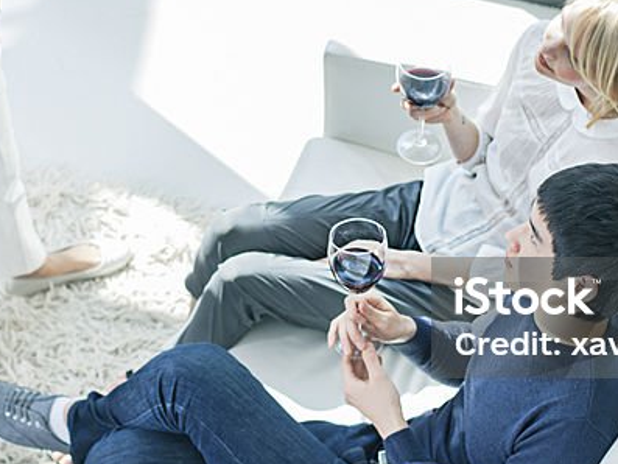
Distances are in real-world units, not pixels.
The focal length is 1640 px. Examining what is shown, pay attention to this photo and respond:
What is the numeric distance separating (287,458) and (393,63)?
0.95 m

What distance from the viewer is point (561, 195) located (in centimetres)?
218

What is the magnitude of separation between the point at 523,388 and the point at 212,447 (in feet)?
1.57

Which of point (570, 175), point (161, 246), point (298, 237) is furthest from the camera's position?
point (161, 246)

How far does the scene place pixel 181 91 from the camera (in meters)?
3.94

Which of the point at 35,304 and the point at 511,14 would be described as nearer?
the point at 35,304

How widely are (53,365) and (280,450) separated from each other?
0.95 m

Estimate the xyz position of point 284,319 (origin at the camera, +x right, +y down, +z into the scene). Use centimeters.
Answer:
(-4, 15, 284)

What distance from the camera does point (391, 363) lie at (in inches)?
111

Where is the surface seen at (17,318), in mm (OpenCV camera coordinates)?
(-594, 176, 3351)

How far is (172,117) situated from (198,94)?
11cm

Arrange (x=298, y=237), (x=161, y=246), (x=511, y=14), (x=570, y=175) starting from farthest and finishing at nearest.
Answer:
(x=511, y=14), (x=161, y=246), (x=298, y=237), (x=570, y=175)

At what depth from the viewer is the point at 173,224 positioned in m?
3.56

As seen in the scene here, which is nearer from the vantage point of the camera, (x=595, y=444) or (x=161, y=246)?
(x=595, y=444)

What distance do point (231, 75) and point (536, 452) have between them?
1.96 m

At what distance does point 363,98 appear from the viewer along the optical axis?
3171 mm

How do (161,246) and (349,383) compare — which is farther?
(161,246)

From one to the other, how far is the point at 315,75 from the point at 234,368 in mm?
1605

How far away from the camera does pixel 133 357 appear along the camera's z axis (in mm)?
3256

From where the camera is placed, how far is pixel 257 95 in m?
3.94

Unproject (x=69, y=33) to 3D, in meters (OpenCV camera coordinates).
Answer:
(-0.60, -0.50, 4.09)

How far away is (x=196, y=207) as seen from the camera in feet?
11.8

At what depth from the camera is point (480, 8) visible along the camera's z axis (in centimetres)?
419
